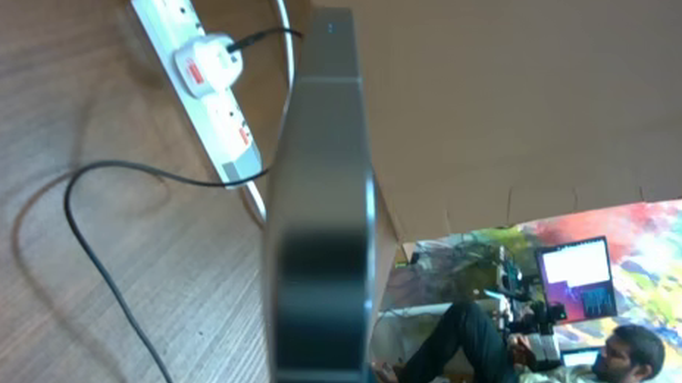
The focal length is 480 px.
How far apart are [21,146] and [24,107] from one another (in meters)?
0.028

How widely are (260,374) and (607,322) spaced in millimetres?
2474

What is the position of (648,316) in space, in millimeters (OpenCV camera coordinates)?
(1604, 652, 2482)

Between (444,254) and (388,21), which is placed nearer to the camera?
(388,21)

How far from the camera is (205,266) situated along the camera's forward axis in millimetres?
453

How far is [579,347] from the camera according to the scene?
2244 millimetres

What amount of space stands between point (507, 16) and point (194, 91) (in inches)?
20.72

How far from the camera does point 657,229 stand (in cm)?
233.1

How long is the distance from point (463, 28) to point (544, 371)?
1695 millimetres

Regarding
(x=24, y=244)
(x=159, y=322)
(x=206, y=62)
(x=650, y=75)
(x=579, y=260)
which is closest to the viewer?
(x=24, y=244)

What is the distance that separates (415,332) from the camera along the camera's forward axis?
2267 millimetres

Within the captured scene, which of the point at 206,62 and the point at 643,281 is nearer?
the point at 206,62

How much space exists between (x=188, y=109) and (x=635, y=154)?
2.328 ft

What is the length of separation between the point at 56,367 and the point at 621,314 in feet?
9.202

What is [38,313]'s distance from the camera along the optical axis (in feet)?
0.984

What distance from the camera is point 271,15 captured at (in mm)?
674

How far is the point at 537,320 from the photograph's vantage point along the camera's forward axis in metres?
1.936

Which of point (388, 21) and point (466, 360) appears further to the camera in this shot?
point (466, 360)

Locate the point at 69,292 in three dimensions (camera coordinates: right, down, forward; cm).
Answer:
(-19.0, 7.1, 32.3)

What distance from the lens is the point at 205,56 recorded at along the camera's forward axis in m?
0.429

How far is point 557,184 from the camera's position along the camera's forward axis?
0.850 meters

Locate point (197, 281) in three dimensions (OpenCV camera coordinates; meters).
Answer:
(-0.135, 0.084, 0.439)

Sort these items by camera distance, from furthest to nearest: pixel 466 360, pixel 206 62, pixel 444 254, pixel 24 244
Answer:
pixel 444 254 → pixel 466 360 → pixel 206 62 → pixel 24 244
